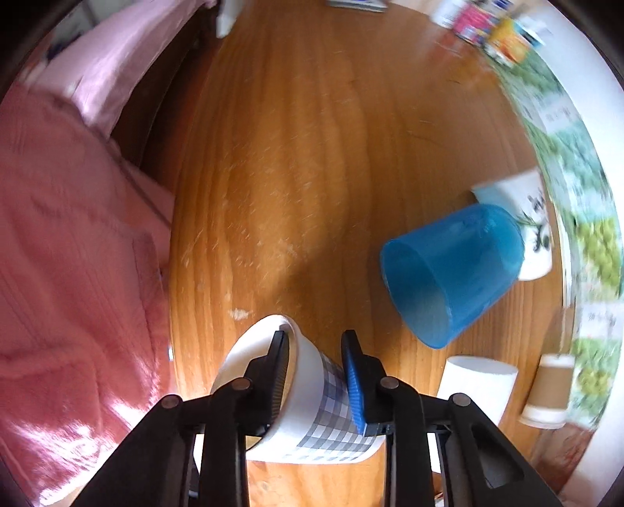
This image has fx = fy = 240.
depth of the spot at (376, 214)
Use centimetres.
around 16.3 cm
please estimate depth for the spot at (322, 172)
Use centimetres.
around 16.0 cm
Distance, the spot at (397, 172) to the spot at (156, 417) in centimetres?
around 20.4 cm
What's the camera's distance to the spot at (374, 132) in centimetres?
around 16.7 cm
